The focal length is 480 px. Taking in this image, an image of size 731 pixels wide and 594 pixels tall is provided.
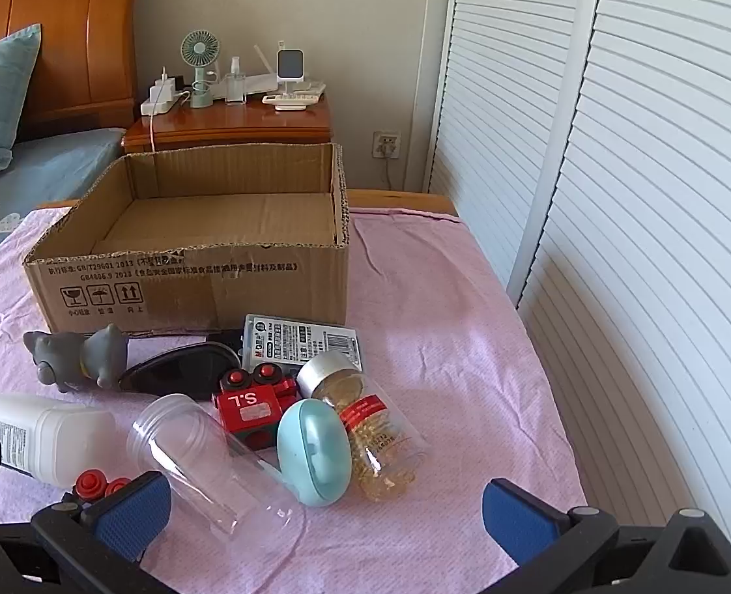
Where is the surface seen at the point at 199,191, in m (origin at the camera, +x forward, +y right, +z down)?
(0.537, -0.191, -0.128)

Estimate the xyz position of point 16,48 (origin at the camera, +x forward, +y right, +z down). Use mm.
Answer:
(875, -853, -680)

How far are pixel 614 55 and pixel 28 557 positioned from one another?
67.3 cm

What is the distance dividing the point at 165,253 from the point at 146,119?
93.9cm

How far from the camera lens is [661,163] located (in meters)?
0.44

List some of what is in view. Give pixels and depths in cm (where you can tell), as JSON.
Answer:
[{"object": "teal egg case", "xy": [314, 451], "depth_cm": 24.2}, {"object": "clear jar", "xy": [215, 467]}, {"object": "pill bottle", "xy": [378, 435], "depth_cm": 24.8}]

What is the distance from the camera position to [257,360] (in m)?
0.31

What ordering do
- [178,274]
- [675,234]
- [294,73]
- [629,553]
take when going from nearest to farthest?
[629,553] < [178,274] < [675,234] < [294,73]

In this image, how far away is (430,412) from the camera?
319mm

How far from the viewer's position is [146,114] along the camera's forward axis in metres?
1.07

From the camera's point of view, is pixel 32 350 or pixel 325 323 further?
pixel 325 323

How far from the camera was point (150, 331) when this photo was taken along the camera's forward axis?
35.3 centimetres

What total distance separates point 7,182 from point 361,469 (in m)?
1.01

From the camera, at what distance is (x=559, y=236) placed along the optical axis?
0.67 metres

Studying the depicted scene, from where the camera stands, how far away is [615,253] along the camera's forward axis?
0.53 metres

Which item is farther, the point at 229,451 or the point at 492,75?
the point at 492,75

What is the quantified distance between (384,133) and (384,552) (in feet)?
4.52

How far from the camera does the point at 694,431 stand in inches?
14.98
